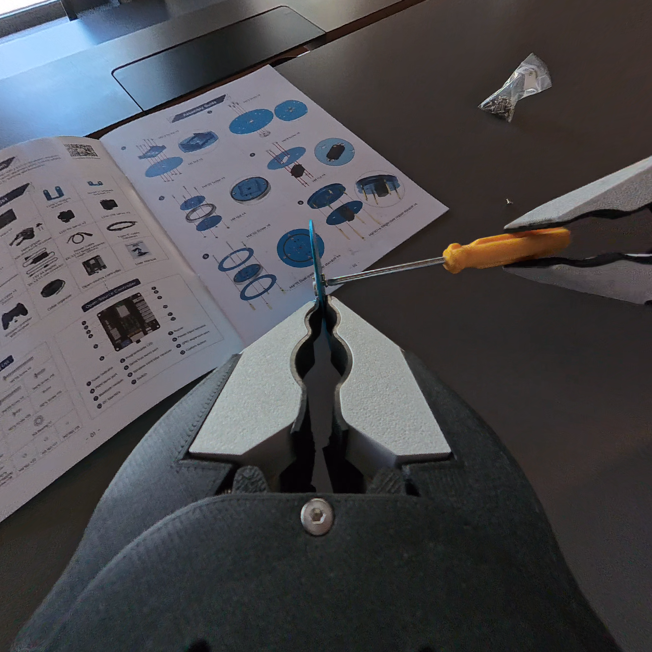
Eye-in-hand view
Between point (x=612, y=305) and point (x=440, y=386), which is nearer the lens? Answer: point (x=440, y=386)
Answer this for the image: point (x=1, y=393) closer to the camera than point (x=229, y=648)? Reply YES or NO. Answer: NO
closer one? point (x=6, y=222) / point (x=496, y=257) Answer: point (x=496, y=257)
